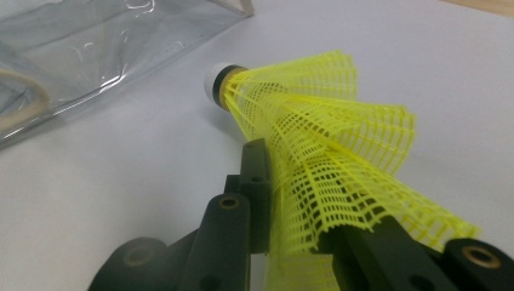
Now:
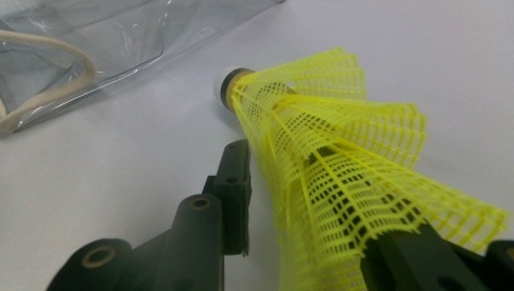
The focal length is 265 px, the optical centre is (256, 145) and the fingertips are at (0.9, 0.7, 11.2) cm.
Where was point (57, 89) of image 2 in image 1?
[7, 117]
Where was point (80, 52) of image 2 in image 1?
[29, 79]
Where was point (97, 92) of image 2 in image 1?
[53, 118]
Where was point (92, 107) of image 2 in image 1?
[47, 135]
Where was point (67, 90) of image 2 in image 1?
[17, 118]
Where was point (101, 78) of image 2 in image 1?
[56, 103]
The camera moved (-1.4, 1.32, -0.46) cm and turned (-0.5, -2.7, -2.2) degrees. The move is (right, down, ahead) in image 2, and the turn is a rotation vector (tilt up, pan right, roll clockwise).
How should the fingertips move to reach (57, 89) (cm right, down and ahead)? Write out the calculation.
In image 1: (7, 117)
Lens distortion: small
Corrected for the turn = (7, 117) rotated by (0.5, 2.7, 2.2) degrees = (31, 107)
Shift in x = 31 - 57 = -26 px
Pixels from centre = 31 - 256 = -225 px
Depth = (focal length * move right - pixels from centre * move ahead) / shift = (265 * (-1.4) - (-225) * (-0.46)) / (-26) = (-371 - 103.5) / (-26) = -474.5 / (-26) = 18.2 cm
Right of the camera ≈ -13.8 cm
Down from the camera ≈ -3.9 cm
From the fingertips = (right, down, depth) - fingertips = (-13.8, -3.9, 18.2) - (0.9, 0.7, 11.2) = (-14.7, -4.6, 7.0) cm
Would the fingertips close on that exact spot? no
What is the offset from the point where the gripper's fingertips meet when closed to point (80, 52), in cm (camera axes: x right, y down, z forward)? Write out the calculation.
In image 1: (29, 79)
Lens distortion: small
Corrected for the turn = (29, 79) rotated by (0.5, 2.7, 2.2) degrees = (52, 71)
Shift in x = 52 - 80 = -28 px
Pixels from centre = 52 - 256 = -204 px
Depth = (focal length * move right - pixels from centre * move ahead) / shift = (265 * (-1.4) - (-204) * (-0.46)) / (-28) = (-371 - 93.84) / (-28) = -464.84 / (-28) = 16.6 cm
Right of the camera ≈ -11.2 cm
Down from the camera ≈ -5.9 cm
From the fingertips = (right, down, depth) - fingertips = (-11.2, -5.9, 16.6) - (0.9, 0.7, 11.2) = (-12.1, -6.6, 5.4) cm
Would the fingertips close on that exact spot? no
